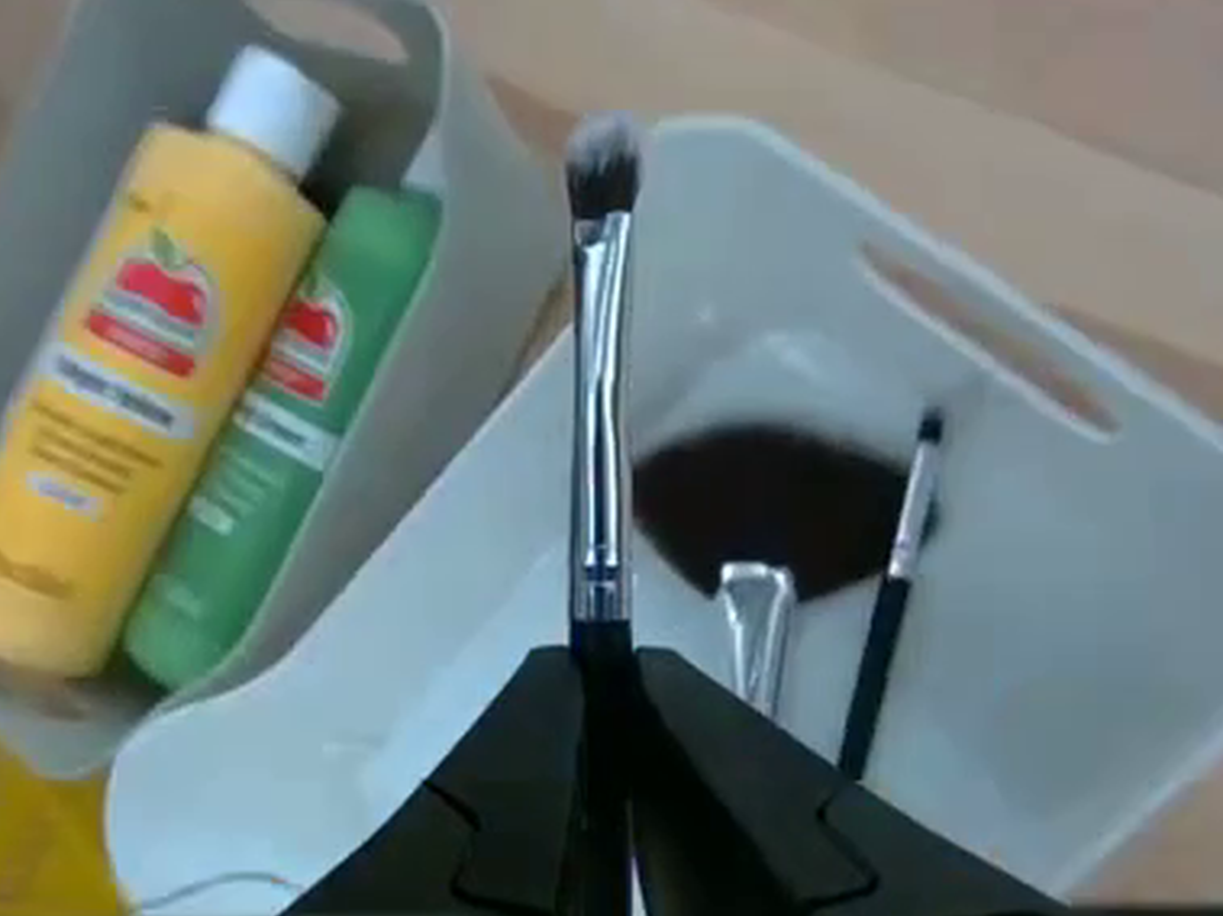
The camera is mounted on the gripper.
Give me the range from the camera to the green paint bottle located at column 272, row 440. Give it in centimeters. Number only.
25.9
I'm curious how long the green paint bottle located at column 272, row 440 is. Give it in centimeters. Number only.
13.7
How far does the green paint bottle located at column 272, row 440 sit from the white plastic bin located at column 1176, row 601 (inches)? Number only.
7.9
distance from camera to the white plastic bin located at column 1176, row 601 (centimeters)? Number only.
20.6
